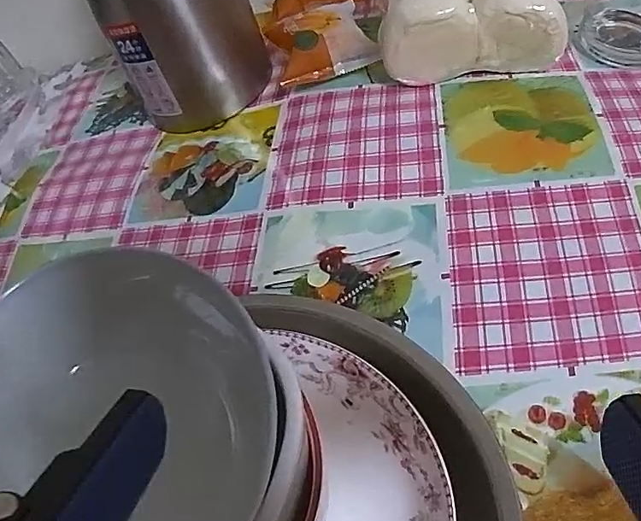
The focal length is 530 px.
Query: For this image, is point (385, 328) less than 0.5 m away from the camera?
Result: Yes
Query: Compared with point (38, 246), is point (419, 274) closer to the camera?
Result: Yes
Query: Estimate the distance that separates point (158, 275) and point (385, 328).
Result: Somewhere around 0.105 m.
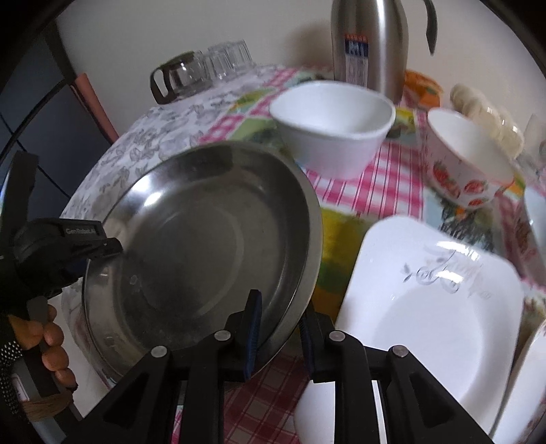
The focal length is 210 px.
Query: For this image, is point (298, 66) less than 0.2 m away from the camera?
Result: No
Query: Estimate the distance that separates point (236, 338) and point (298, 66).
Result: Somewhere around 0.557 m.
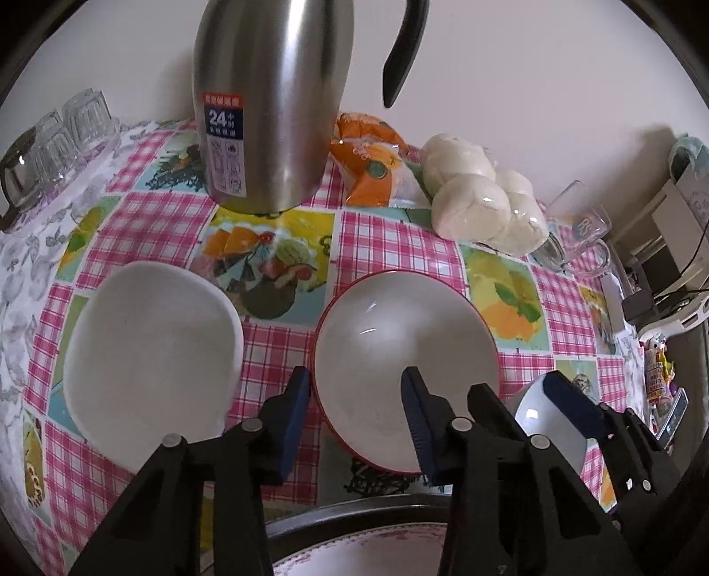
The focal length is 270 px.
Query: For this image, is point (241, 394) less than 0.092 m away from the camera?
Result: No
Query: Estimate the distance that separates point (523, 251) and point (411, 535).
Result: Somewhere around 0.305 m.
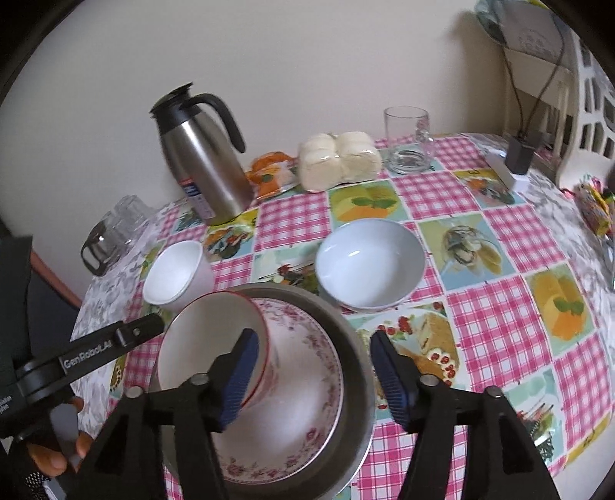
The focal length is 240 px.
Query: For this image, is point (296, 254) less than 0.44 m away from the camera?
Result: Yes
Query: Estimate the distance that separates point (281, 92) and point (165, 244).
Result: Somewhere around 0.433 m.
